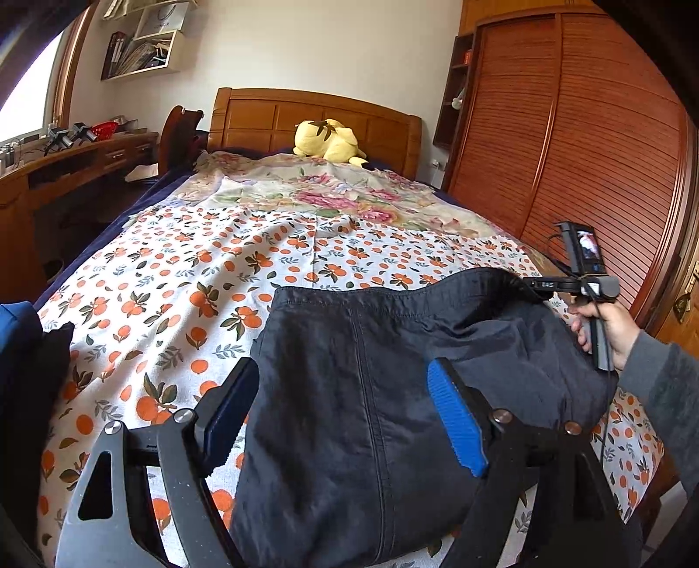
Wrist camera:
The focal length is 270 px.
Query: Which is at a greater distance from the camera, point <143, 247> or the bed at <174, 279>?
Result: point <143, 247>
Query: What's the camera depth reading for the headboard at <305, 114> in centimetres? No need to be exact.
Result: 139
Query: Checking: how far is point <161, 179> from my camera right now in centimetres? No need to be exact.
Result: 79
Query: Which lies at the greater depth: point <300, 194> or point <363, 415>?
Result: point <300, 194>
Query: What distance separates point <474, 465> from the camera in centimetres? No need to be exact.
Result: 6
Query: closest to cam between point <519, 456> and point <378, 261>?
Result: point <519, 456>
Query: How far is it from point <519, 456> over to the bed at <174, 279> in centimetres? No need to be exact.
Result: 44
